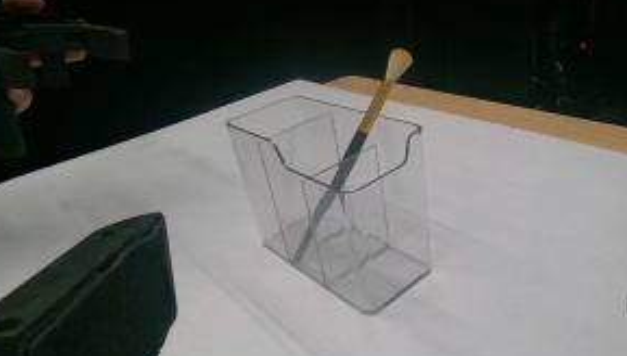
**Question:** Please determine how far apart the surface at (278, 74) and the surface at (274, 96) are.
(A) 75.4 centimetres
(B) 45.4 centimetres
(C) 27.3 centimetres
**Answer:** A

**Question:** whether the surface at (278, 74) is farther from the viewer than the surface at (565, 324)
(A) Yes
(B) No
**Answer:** A

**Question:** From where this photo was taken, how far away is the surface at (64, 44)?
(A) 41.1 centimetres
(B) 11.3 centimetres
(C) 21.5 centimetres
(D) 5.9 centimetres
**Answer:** A

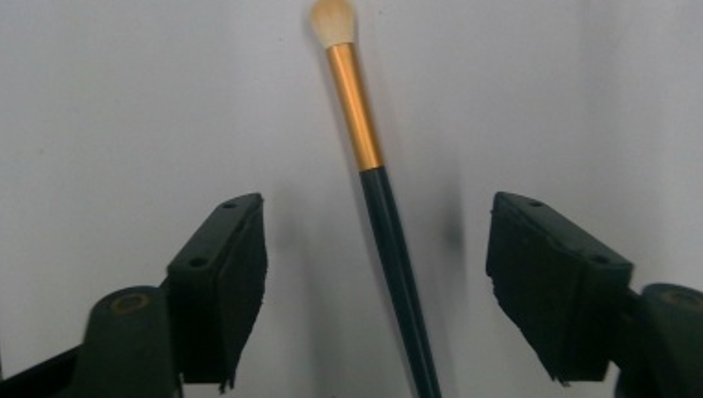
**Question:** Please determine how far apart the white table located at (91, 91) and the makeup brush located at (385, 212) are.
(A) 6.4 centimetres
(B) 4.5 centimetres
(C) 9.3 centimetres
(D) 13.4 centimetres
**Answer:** C

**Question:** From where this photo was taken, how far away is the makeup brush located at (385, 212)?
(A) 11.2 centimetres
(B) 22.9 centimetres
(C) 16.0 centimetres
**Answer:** A

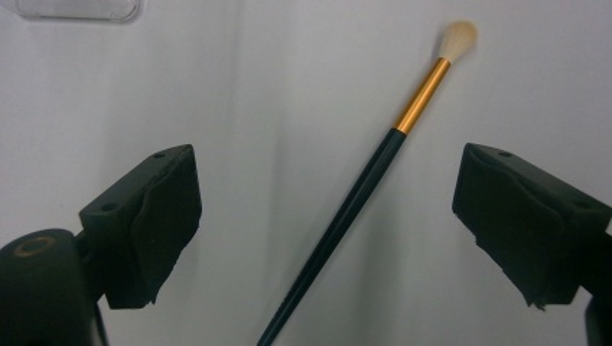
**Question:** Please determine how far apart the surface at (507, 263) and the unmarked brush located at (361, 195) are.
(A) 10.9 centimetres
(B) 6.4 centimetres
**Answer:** B

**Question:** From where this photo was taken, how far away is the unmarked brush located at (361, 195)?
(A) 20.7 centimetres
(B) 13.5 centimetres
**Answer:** B

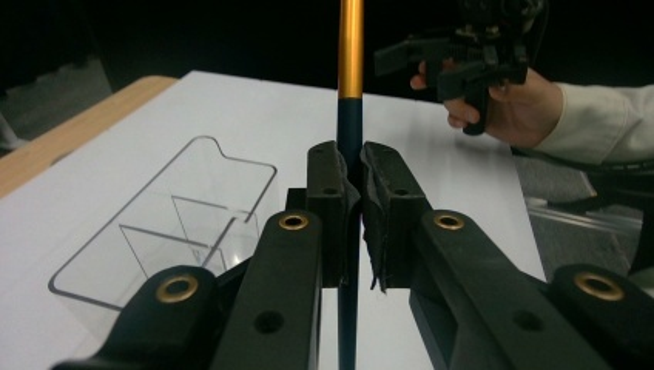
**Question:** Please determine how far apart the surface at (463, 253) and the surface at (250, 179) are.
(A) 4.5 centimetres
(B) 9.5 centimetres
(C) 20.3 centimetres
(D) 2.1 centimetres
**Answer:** C

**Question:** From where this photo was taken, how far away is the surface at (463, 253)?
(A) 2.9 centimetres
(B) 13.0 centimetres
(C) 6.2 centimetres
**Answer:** C

